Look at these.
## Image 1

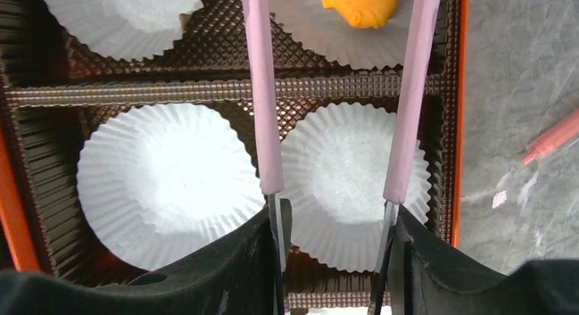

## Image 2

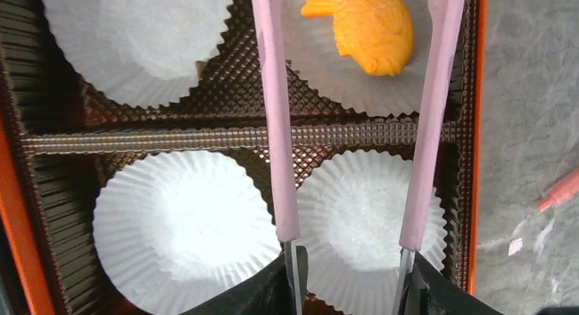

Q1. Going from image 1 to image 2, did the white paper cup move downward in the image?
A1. yes

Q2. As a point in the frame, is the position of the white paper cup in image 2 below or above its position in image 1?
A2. below

